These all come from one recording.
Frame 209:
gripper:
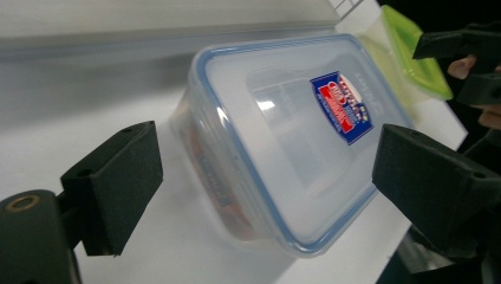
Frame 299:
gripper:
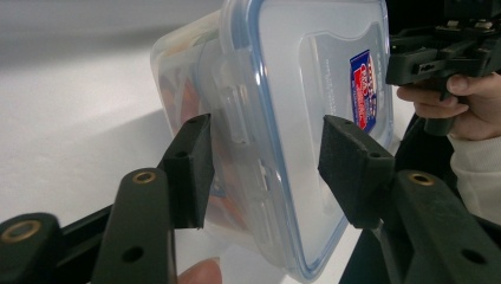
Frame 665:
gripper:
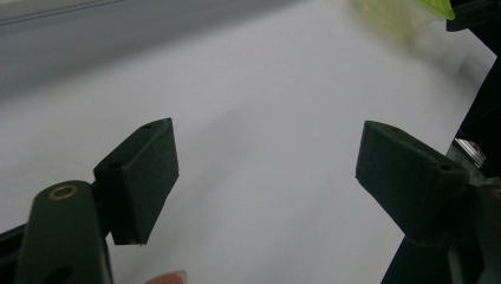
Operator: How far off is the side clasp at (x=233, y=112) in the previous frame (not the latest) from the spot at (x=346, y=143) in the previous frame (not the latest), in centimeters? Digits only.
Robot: 4.5
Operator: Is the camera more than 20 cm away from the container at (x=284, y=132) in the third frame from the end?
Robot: No
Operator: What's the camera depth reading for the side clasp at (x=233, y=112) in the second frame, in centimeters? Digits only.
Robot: 10.5
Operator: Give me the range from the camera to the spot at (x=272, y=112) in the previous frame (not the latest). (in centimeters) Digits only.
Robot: 9.6
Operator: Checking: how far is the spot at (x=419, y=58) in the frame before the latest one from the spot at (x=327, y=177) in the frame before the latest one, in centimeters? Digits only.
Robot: 15.4
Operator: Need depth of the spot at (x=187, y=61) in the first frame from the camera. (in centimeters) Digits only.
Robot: 21.5
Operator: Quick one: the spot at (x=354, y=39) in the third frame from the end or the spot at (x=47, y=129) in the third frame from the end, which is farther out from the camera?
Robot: spot at (x=354, y=39) in the third frame from the end
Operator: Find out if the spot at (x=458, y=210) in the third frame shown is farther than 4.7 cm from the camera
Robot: Yes
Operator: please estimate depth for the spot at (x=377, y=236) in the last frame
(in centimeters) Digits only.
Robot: 18.8
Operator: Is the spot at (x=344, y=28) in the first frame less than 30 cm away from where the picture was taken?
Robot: No
